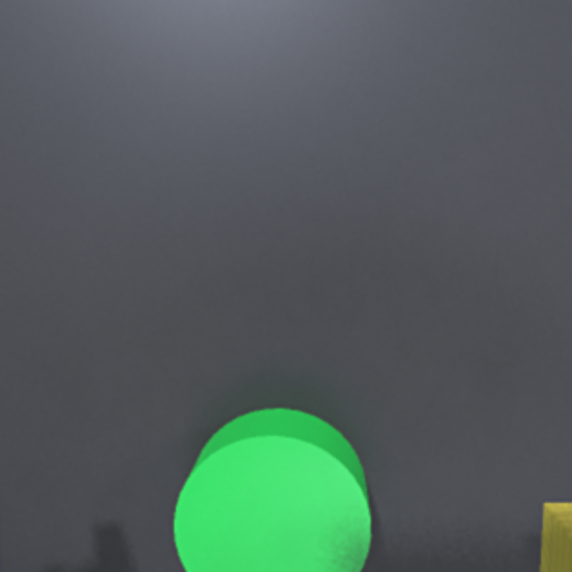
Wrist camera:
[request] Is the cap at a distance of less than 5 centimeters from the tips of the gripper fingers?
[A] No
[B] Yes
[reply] [B] Yes
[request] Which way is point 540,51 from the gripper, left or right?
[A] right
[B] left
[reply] [A] right
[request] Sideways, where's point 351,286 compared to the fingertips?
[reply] 1.6 centimeters to the right
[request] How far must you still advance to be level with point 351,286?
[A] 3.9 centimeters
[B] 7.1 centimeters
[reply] [A] 3.9 centimeters
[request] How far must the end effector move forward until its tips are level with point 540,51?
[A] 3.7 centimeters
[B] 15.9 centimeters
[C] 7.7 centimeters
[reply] [A] 3.7 centimeters
